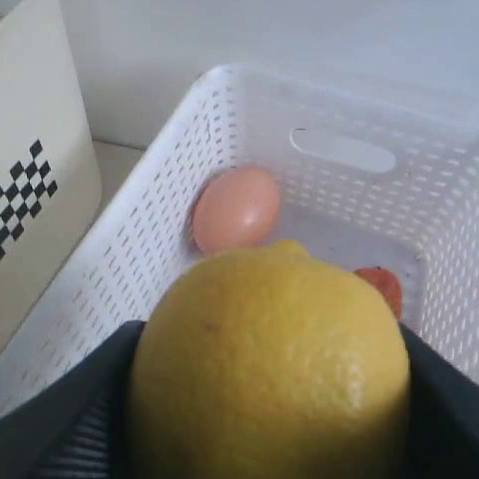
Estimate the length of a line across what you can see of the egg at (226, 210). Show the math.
Physical span: about 5.2 cm
Edges: (190, 218), (281, 199)
Span in pixels = sqrt((281 - 190)^2 + (218 - 199)^2) = 93 px
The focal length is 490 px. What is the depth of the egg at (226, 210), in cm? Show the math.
Distance from the camera = focal length * physical span / span in pixels = 490 * 5.2 / 93 = 27.4 cm
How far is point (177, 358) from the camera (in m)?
0.09
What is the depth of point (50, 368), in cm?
17.2
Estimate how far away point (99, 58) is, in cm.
27.0
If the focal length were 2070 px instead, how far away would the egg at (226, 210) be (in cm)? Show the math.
Distance from the camera = focal length * physical span / span in pixels = 2070 * 5.2 / 93 = 115.7 cm
